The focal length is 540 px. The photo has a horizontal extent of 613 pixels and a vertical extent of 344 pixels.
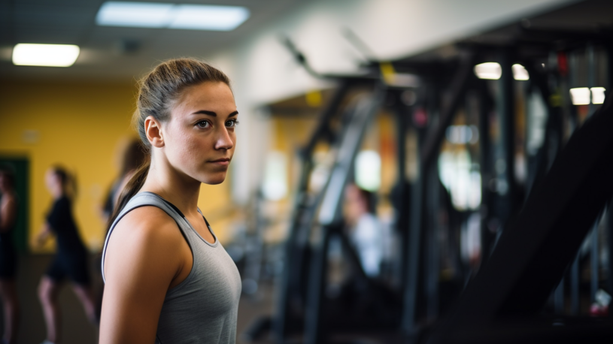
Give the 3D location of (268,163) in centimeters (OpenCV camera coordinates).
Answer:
(-62, -14, 884)

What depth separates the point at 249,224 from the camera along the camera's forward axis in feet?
23.2

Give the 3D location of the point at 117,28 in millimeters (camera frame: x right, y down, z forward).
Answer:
(-2242, -1702, 6410)

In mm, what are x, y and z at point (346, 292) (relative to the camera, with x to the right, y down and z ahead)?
(313, 935, 4184)

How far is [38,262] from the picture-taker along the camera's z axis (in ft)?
26.8

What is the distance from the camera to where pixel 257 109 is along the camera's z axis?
5.82 meters

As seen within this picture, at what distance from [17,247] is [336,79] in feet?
25.7

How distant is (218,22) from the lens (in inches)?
255

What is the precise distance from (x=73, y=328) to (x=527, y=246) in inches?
167

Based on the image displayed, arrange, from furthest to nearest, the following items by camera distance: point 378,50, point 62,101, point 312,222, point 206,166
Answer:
1. point 62,101
2. point 378,50
3. point 312,222
4. point 206,166

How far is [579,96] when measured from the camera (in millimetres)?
3107

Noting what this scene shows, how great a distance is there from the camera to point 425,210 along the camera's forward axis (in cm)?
331

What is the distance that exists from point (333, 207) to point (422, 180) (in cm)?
56

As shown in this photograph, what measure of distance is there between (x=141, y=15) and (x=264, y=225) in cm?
278

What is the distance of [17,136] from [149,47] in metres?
3.66

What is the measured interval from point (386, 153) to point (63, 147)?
581 centimetres

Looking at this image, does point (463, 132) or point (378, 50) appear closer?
point (378, 50)

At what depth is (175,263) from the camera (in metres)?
0.80

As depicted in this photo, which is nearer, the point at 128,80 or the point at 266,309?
the point at 266,309

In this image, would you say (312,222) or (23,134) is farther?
(23,134)

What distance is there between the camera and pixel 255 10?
20.3ft

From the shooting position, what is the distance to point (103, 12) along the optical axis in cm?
574

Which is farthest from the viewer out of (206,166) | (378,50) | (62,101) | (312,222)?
(62,101)
